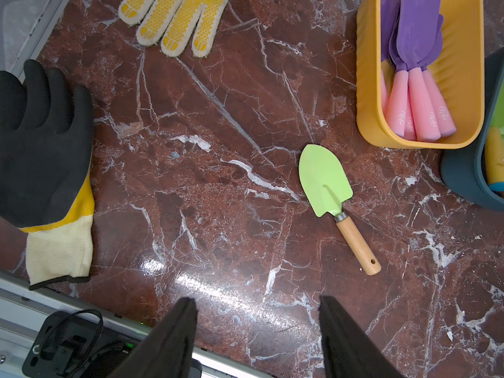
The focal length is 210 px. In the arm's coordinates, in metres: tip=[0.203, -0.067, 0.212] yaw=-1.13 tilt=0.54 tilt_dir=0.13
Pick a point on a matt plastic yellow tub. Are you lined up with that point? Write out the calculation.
Matt plastic yellow tub: at (368, 98)
Where the gripper would land: (230, 233)
Offset right in the image ≈ 0.184 m
Offset up in the image ≈ 0.173 m
Image right, in the arm's axes = (cos(yaw), sin(yaw)) = (cos(-1.13), sin(-1.13)) = (0.427, -0.904)
Image up, in the arm's axes = (-sin(yaw), cos(yaw)) = (0.904, 0.427)
Move = offset right × image right + offset up × image up = 0.184 × (0.427, -0.904) + 0.173 × (0.904, 0.427) = (0.235, -0.092) m
Target = tip + move = (0.203, -0.067) + (0.235, -0.092) = (0.438, -0.159) m
Length of the move = √(0.235² + (-0.092)²) = 0.252 m
Lined up (within 0.02 m)? 0.252 ≥ 0.02, so no
